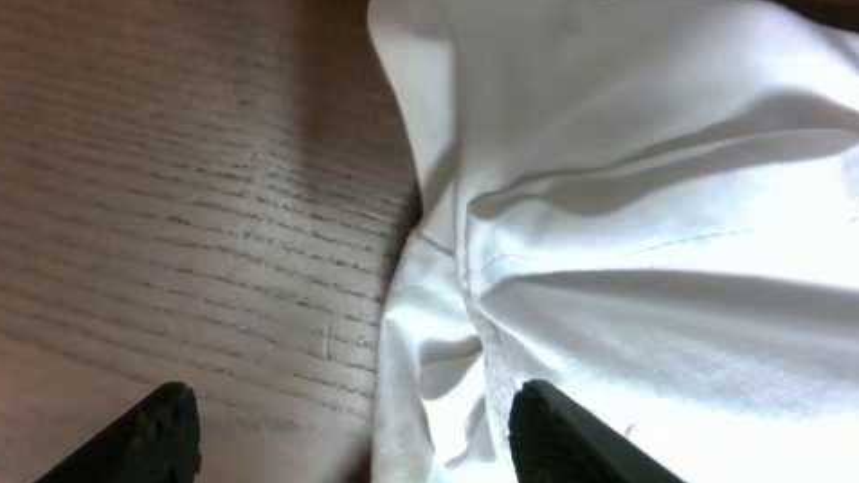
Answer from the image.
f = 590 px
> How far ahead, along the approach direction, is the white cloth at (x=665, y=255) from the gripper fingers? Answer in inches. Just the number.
1.7
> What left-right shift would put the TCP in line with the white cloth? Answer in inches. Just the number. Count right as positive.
+2.8
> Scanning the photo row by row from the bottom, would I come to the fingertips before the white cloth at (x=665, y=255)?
yes
